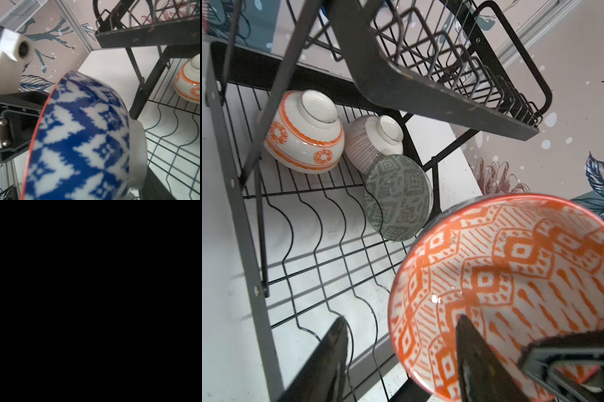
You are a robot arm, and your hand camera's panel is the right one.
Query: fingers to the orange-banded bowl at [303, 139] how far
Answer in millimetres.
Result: 240 mm
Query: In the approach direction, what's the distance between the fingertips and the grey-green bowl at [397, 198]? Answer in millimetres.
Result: 239 mm
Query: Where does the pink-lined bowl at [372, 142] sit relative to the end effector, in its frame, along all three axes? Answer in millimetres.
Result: left by 39 mm, up by 1 mm, forward by 281 mm
